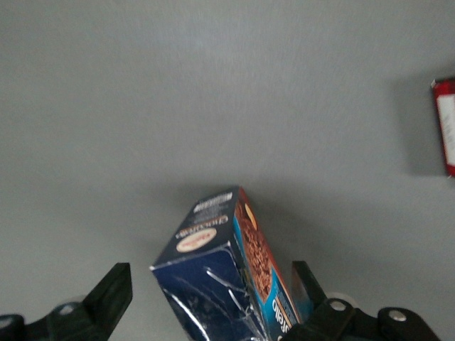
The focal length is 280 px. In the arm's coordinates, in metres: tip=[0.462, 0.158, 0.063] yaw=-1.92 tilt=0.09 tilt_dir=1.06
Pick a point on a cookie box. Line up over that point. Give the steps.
Cookie box: pixel (221, 273)
Spot straight below the gripper: (209, 262)
Error right in the image ≈ 0.012 m
Error up in the image ≈ 0.014 m (as if seen from straight overhead; perspective puts the point's pixel below the landing spot)
Image right, in the arm's axes = (cos(yaw), sin(yaw)) = (cos(-1.92), sin(-1.92)) = (-0.342, -0.940)
Image up, in the arm's axes = (-sin(yaw), cos(yaw)) = (0.940, -0.342)
Move = error right × image right + error up × image up = 0.012 × (-0.342, -0.940) + 0.014 × (0.940, -0.342) = (0.009, -0.016) m
New position = tip + move = (0.462, 0.158) + (0.009, -0.016) = (0.471, 0.142) m
Length of the move = √(0.009² + (-0.016)²) = 0.018 m
Lined up before moving (within 0.02 m)? 0.018 < 0.02, so yes
